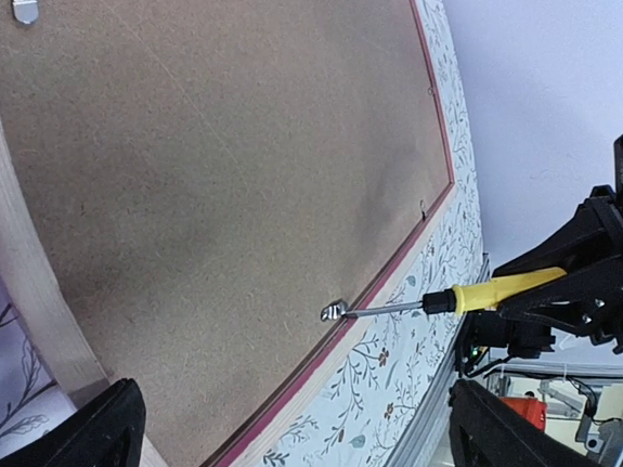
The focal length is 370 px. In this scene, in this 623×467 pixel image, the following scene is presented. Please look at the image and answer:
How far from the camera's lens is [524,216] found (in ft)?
2.14

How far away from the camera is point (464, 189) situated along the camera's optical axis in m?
0.55

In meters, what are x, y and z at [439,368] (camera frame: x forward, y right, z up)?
(0.438, 0.166, -0.175)

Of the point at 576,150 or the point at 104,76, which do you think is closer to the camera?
the point at 104,76

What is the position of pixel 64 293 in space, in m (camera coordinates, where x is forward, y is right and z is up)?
(0.090, -0.071, -0.018)

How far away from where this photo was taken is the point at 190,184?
0.420ft

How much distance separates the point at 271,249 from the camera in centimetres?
16.4

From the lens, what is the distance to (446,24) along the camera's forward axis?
1.837 ft

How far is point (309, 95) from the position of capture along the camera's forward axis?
18.8 cm

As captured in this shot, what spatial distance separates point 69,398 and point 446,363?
0.48 metres

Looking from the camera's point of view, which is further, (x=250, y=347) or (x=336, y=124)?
(x=336, y=124)

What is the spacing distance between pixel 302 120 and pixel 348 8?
11.6cm

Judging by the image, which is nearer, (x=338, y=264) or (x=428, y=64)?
(x=338, y=264)

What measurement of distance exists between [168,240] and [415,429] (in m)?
0.38

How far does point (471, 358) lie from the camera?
53.8 cm

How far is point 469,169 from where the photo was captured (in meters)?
0.59

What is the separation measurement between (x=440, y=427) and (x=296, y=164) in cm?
45.7
